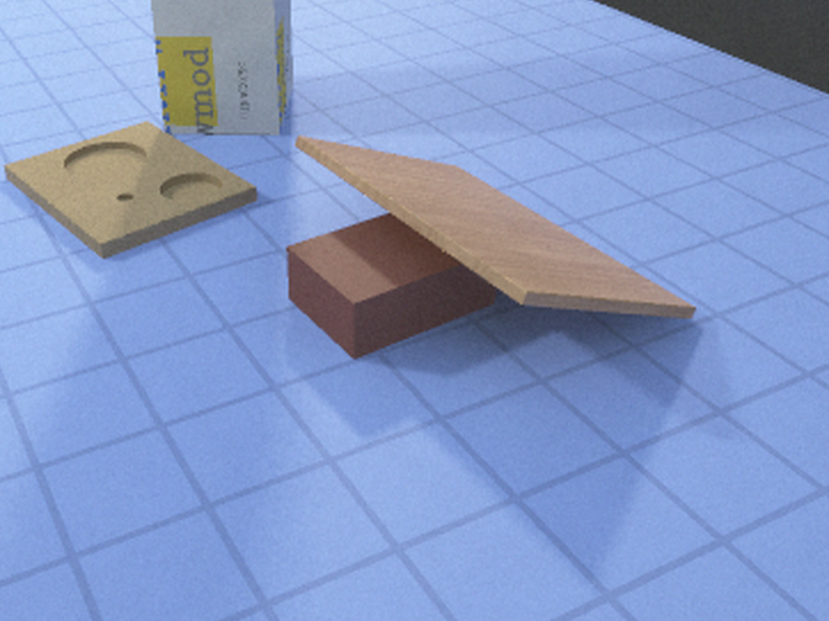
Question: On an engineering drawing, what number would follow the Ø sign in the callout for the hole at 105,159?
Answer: approx. 1.7 inches

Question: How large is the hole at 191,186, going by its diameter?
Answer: approx. 1.2 inches

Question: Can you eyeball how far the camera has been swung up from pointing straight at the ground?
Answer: approx. 56°

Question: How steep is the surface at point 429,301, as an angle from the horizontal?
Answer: approx. 90°

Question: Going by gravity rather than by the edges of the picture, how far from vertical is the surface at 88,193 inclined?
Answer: approx. 90°

